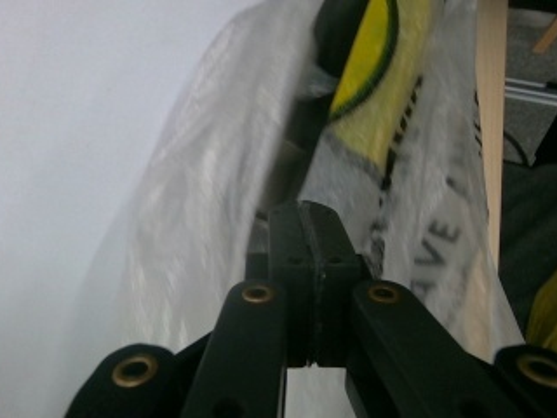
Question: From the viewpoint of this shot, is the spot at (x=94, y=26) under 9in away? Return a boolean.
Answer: False

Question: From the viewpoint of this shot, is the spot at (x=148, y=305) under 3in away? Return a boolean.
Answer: False

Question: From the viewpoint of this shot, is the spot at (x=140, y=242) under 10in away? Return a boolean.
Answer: True

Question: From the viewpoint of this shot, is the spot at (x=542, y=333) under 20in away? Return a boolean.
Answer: True

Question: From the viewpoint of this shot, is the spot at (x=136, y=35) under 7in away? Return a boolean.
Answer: False

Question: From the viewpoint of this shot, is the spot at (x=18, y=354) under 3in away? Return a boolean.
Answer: False

